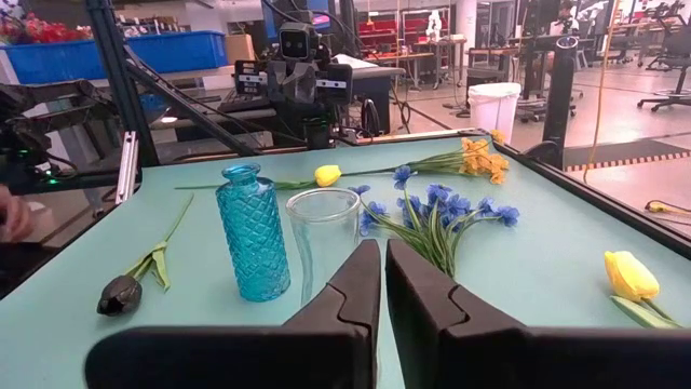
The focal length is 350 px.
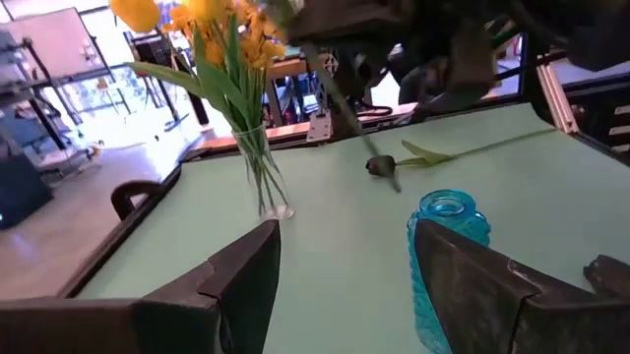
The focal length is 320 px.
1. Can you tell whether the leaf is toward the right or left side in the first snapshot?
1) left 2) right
2
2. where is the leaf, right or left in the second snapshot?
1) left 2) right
1
